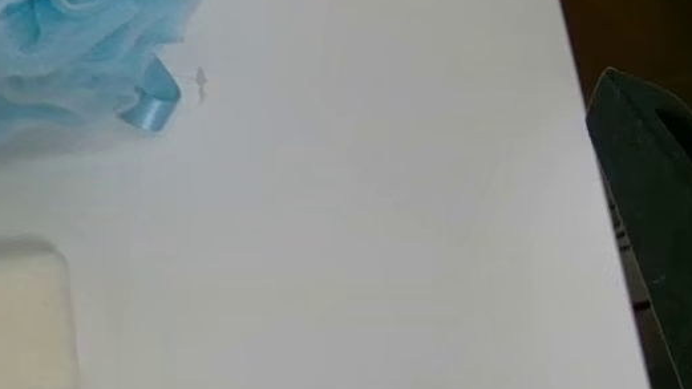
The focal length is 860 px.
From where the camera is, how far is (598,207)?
0.482 metres

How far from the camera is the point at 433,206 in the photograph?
1.467 feet

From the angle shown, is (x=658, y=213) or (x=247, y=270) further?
(x=247, y=270)

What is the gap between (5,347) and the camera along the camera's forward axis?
0.339m

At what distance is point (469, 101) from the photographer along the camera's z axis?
46.8 cm

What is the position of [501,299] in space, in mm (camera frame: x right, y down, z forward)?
(73, 51, 450)

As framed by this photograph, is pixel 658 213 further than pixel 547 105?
No

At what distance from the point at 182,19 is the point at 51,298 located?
12.9cm

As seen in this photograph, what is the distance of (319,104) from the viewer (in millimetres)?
437

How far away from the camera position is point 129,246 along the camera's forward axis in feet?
1.273

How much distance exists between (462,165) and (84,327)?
0.679 ft

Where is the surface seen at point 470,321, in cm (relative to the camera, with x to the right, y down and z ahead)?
(5.8, 6.1, 44.2)

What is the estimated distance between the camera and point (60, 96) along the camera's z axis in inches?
12.53

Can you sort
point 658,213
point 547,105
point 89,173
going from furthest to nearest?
point 547,105, point 89,173, point 658,213

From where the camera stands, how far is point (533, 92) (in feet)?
1.584

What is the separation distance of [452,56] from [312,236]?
5.01 inches

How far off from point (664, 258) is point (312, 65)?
0.344m

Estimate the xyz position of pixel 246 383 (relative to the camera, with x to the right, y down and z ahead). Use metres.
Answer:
(-0.046, 0.085, 0.396)

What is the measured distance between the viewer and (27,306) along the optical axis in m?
0.345

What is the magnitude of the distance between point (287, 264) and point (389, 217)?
58mm

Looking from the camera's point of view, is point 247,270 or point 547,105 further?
point 547,105

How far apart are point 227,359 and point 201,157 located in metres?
0.095

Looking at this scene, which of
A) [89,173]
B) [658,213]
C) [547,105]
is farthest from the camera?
[547,105]
